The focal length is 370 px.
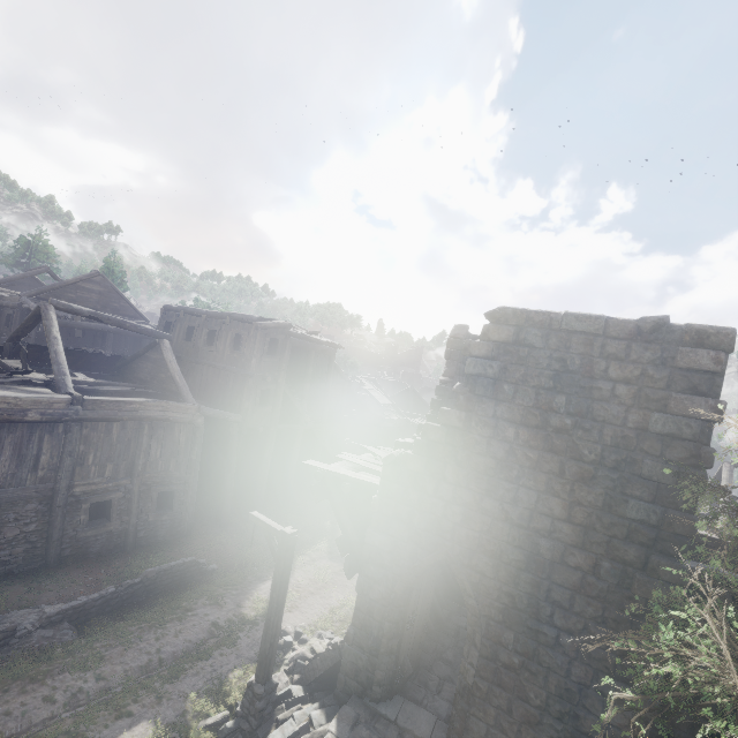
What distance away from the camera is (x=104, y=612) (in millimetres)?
10961

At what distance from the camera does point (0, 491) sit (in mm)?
11289

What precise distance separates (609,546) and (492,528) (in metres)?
2.11

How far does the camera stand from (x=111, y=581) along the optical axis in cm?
1239

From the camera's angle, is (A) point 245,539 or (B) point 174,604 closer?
(B) point 174,604

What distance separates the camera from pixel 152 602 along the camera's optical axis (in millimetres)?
12078

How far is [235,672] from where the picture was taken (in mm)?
9953

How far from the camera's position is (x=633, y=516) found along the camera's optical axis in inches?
269

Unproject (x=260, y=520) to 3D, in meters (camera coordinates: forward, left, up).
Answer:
(9.09, 2.69, -3.74)

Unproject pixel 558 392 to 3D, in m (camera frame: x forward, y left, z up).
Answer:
(7.56, -3.89, -0.48)

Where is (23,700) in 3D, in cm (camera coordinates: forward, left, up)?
(798, 747, -717)

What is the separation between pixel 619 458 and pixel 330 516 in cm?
1905

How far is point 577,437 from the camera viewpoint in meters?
7.37

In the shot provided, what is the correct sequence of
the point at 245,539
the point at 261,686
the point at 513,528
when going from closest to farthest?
the point at 513,528 → the point at 261,686 → the point at 245,539

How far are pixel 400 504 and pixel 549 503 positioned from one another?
325cm

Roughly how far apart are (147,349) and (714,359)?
22.0m

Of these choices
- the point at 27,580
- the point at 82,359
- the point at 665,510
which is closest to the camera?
the point at 665,510

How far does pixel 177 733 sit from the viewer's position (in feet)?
26.6

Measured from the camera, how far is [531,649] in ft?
24.5

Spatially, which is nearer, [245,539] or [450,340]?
[450,340]

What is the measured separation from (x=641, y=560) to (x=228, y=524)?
58.3 ft

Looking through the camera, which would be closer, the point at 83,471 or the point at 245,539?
the point at 83,471

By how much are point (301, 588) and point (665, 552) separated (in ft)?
40.9
